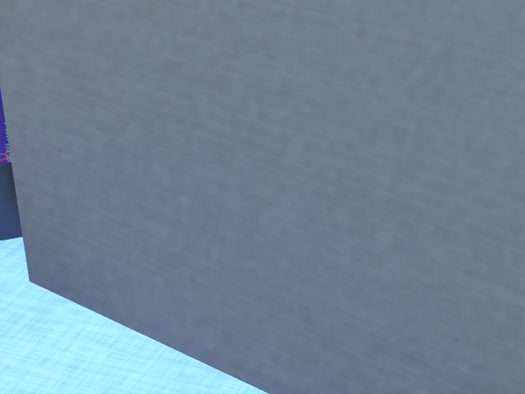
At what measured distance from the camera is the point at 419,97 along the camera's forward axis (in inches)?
15.40

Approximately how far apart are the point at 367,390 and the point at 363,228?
0.065 m

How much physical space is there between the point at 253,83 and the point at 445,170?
7.8 centimetres

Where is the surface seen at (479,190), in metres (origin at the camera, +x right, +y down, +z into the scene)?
(0.066, -0.002, 0.390)

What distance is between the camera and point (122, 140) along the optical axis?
495 mm

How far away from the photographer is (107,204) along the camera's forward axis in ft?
1.698

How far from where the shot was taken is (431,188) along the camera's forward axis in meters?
0.402

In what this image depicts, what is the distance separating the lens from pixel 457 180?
1.292 ft

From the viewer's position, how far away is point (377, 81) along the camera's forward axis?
15.74 inches

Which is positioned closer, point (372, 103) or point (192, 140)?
point (372, 103)

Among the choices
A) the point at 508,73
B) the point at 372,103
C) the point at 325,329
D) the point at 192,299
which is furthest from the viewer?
the point at 192,299

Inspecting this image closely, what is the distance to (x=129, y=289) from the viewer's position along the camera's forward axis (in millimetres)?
530

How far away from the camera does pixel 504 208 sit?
386 millimetres

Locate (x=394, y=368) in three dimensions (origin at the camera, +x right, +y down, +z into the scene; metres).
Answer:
(0.045, 0.059, 0.444)

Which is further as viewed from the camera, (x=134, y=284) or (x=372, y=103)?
(x=134, y=284)

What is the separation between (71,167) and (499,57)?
0.709 ft

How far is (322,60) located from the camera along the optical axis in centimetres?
41.1

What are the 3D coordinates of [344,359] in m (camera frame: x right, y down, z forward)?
(0.029, 0.058, 0.459)

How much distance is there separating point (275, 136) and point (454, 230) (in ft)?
0.241

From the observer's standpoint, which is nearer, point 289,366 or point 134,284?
point 289,366

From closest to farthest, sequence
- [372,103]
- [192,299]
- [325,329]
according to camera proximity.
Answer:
[372,103]
[325,329]
[192,299]

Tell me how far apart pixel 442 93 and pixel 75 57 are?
0.169 meters

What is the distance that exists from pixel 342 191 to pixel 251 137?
4.1 centimetres
